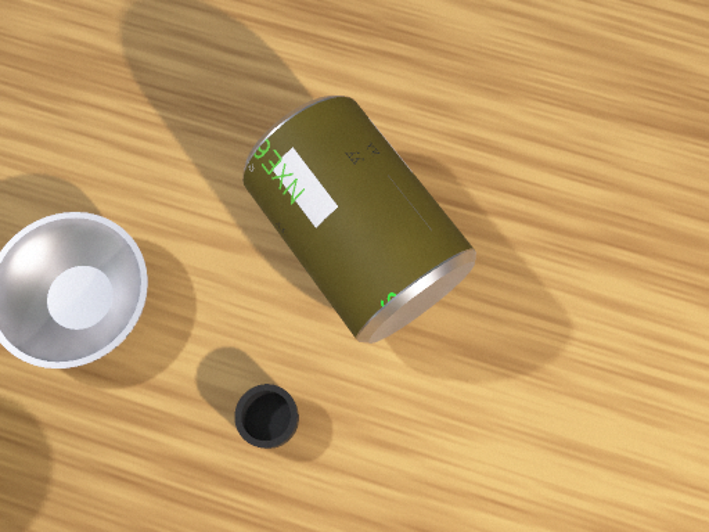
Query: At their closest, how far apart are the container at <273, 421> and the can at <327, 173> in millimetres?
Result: 44mm
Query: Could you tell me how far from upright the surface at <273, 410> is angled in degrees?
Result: 90°
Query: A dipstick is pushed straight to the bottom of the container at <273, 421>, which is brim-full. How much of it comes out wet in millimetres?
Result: 13mm
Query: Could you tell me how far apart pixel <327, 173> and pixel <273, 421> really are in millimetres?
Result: 133mm
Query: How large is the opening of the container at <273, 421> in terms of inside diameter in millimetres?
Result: 25mm
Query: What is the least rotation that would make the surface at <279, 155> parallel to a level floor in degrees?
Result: 30°
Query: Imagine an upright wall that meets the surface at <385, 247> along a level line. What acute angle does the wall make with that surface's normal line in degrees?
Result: 8°
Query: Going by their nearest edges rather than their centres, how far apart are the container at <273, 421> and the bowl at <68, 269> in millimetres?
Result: 66mm
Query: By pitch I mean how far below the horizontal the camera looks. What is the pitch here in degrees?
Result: 74°
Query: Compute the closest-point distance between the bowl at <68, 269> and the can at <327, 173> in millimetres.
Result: 65mm
